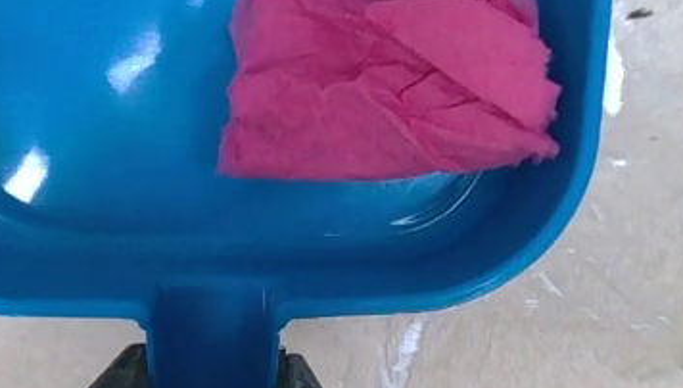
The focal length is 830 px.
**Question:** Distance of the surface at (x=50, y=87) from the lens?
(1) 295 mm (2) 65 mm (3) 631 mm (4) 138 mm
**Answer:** 4

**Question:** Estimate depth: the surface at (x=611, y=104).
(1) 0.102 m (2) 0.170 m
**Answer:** 2

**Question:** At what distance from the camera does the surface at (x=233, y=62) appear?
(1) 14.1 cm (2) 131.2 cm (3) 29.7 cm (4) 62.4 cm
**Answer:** 1

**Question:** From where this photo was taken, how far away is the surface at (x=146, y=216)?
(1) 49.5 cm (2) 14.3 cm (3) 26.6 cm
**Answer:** 2

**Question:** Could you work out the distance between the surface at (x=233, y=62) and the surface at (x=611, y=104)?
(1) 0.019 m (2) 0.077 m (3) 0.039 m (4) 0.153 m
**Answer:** 2

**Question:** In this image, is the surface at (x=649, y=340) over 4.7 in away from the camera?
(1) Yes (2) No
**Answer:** 1

